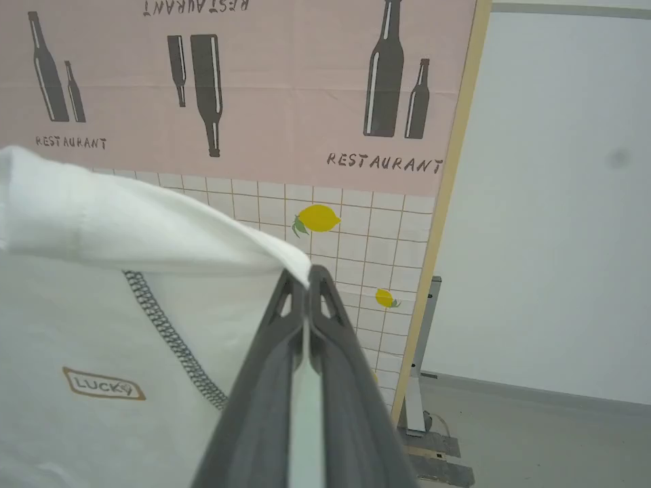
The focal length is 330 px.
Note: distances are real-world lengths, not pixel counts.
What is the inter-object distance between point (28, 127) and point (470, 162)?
894mm

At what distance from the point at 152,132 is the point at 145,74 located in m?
0.094

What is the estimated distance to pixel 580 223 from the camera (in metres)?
0.699

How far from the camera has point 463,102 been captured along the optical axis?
1.560 feet

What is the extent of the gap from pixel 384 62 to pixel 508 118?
30.6 centimetres

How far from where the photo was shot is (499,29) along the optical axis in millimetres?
581

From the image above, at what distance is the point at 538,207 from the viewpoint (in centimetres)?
69.9

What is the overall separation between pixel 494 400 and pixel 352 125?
2.759 feet

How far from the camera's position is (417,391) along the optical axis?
0.859 m

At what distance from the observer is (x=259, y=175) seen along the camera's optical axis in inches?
22.47

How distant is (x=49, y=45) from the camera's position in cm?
52.8

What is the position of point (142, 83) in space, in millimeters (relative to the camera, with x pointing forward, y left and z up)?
(533, 310, 274)

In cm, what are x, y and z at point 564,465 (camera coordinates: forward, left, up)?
(78.6, -54.4, -50.5)

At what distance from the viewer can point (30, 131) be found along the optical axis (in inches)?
24.03

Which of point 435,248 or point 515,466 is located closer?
point 435,248

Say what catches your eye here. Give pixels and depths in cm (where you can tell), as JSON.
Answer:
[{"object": "garment", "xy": [30, 306]}, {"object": "white wall", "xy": [593, 204], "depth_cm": 68.0}]

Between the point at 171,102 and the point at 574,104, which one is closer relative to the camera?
the point at 171,102

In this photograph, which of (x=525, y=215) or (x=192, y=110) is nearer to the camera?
(x=192, y=110)
